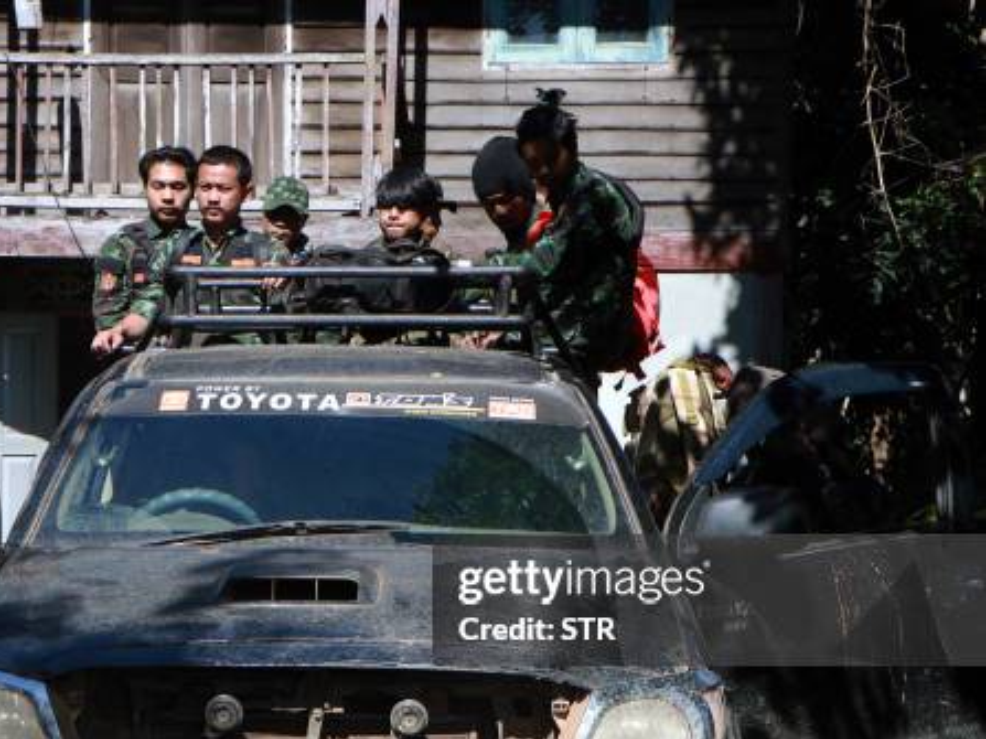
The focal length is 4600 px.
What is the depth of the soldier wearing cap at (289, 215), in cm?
1778.1
